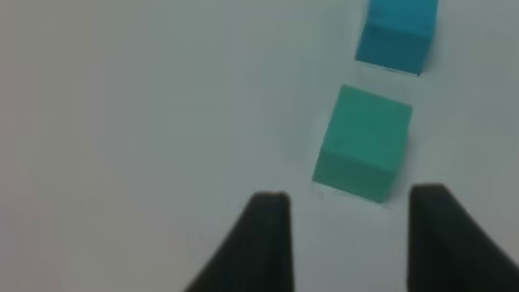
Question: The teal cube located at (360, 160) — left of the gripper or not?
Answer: no

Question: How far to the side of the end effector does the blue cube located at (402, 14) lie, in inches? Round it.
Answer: 2 in to the right

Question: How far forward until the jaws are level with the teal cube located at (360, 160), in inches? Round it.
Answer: 8 in

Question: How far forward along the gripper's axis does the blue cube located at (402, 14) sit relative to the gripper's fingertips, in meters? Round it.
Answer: 0.29 m

